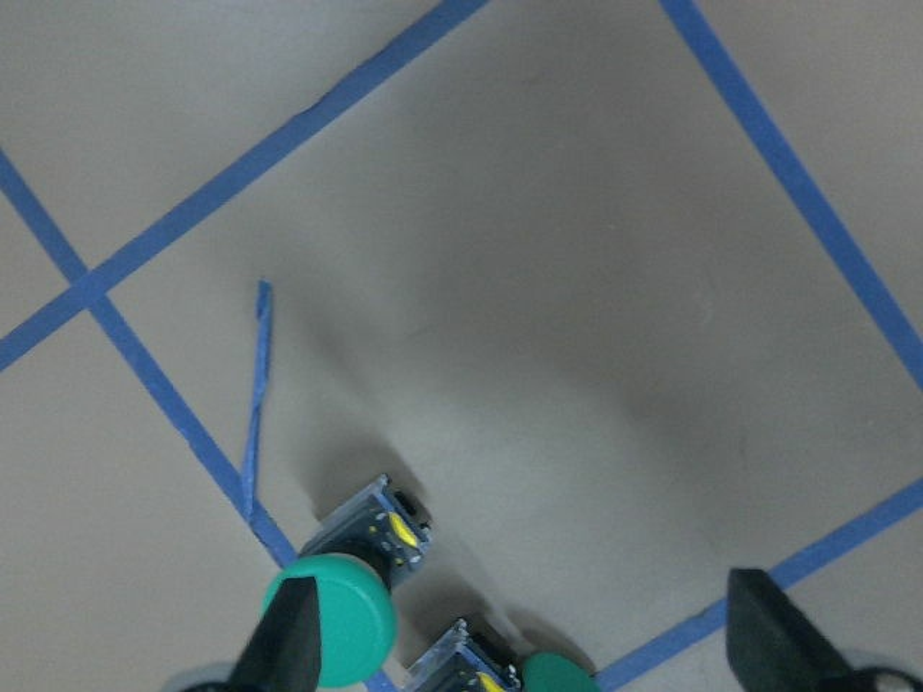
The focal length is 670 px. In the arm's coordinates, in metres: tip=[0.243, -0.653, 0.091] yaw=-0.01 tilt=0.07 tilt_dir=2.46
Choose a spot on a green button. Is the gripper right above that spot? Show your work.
Green button: at (545, 671)
Where the gripper would land: (514, 481)
Gap right in the image ≈ 0.010 m
Gap up in the image ≈ -0.068 m
Image right, in the arm's axes = (cos(yaw), sin(yaw)) = (cos(-0.01), sin(-0.01)) = (1.000, -0.010)
Image up, in the arm's axes = (-sin(yaw), cos(yaw)) = (0.010, 1.000)
Move = gap right · image right + gap up · image up = 0.010 · (1.000, -0.010) + (-0.068) · (0.010, 1.000) = (0.009, -0.068) m
Goal = tip + move = (0.243, -0.653) + (0.009, -0.068) = (0.252, -0.721) m
Length of the move = √(0.009² + (-0.068)²) = 0.069 m
Lined up (within 0.02 m)? 0.069 ≥ 0.02, so no
